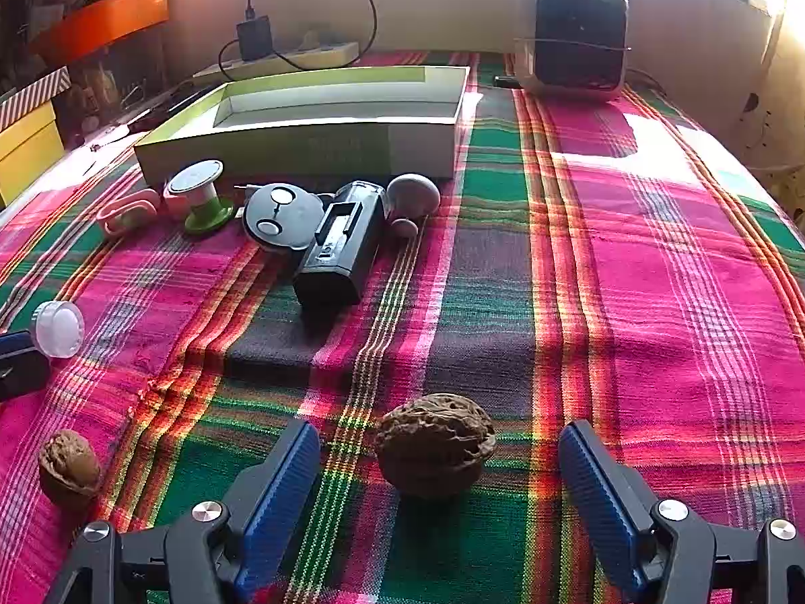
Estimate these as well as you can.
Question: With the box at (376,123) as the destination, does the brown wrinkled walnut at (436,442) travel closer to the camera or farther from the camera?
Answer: farther

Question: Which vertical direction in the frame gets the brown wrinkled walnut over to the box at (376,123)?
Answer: up

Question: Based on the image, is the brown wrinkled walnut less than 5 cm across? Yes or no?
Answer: yes

